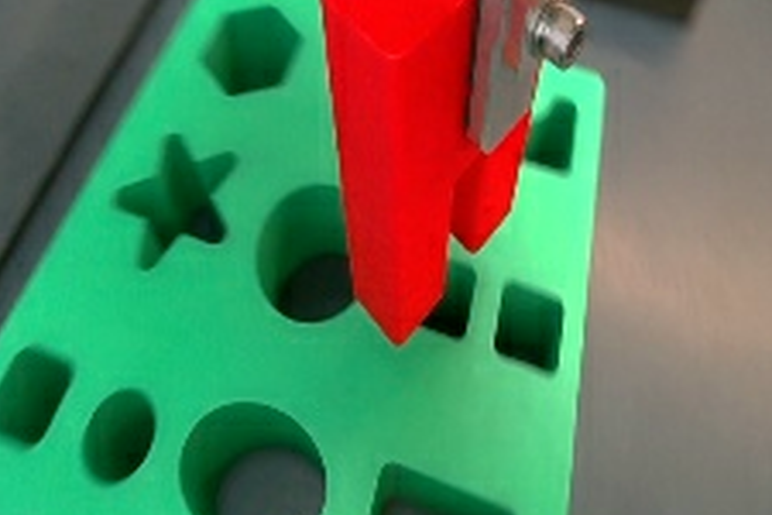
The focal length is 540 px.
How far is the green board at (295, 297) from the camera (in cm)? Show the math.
True size ~ 23.4 cm
Edge pixels: (36, 275), (583, 322)
Size in the image = sqrt((583 - 36)**2 + (322 - 275)**2) = 549 px
Distance = focal length * true size / size in the image = 540 * 23.4 / 549 = 23.0 cm
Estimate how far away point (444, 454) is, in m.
0.20
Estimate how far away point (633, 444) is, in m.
0.26
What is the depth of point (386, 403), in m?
0.21
